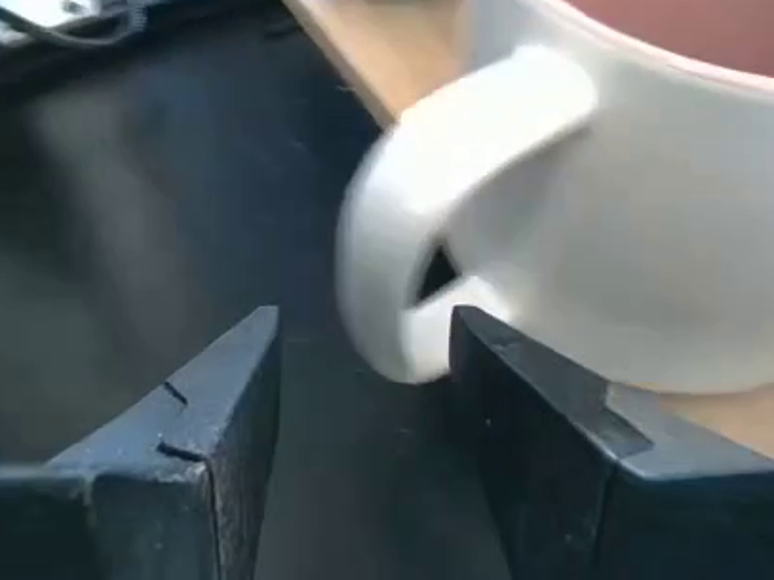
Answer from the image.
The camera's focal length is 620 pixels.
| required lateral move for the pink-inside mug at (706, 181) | Right. |
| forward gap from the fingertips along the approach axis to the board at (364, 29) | 160 millimeters. |
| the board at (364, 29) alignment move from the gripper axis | 5 millimeters to the right; 48 millimeters up. |
